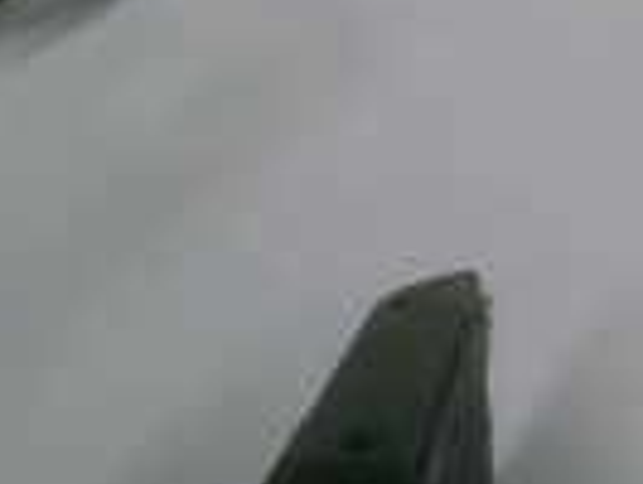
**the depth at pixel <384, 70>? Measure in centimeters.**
approximately 17.3 cm

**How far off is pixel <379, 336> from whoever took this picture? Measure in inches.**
approximately 3.6 in

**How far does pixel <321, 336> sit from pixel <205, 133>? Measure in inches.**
approximately 1.6 in

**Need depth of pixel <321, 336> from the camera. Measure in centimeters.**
approximately 14.0 cm

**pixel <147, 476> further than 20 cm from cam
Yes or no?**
no

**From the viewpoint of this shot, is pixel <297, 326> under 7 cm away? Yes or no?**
no

